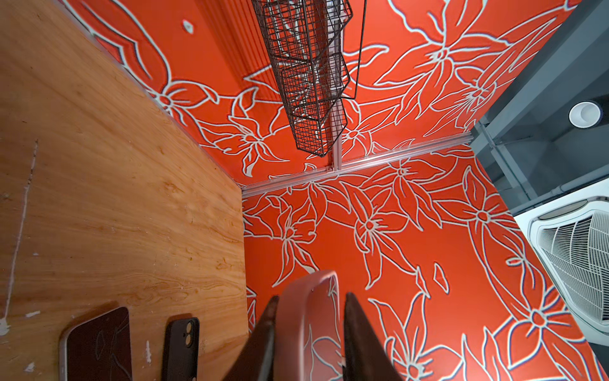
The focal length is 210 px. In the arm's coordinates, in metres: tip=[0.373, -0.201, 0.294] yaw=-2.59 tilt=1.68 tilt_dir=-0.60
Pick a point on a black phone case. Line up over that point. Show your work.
Black phone case: at (180, 355)
Where the gripper would land: left of the image
Error right in the image ≈ 0.167 m
Error up in the image ≈ 0.259 m
Image right, in the arm's axes = (cos(yaw), sin(yaw)) = (cos(-2.59), sin(-2.59)) = (-0.852, -0.524)
Image up, in the arm's axes = (-sin(yaw), cos(yaw)) = (0.524, -0.852)
Move = error right × image right + error up × image up = 0.167 × (-0.852, -0.524) + 0.259 × (0.524, -0.852) = (-0.007, -0.308) m
Goal = tip + move = (0.373, -0.201) + (-0.007, -0.308) = (0.366, -0.509) m
Length of the move = √((-0.007)² + (-0.308)²) = 0.308 m
Already lined up (within 0.02 m)? 0.308 ≥ 0.02, so no
